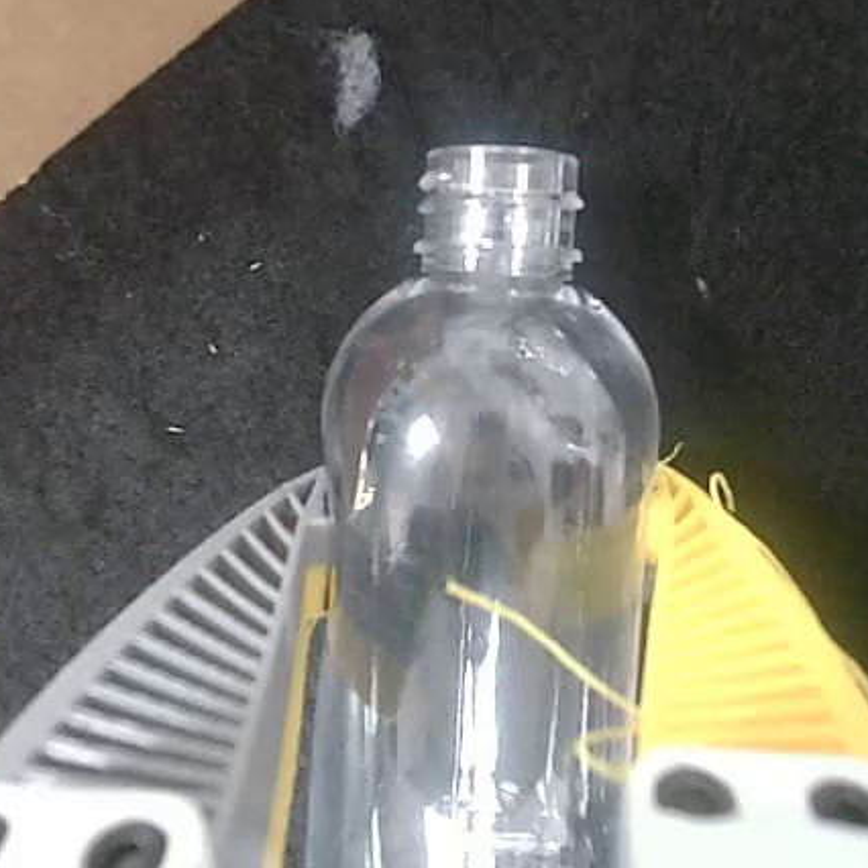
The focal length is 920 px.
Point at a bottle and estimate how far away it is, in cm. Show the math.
Location: (492, 408)
Opposite edges: (331, 503), (641, 515)
Size in pixels = √((641 - 331)² + (515 - 503)²) = 310 px
Physical size ≈ 3.6 cm
Distance = focal length · physical size / size in pixels = 920 · 3.6 / 310 = 10.7 cm
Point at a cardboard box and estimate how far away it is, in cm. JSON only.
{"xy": [9, 11], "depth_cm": 10.6}
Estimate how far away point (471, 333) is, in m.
0.104
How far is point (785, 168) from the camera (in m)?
0.132
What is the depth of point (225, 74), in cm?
14.1
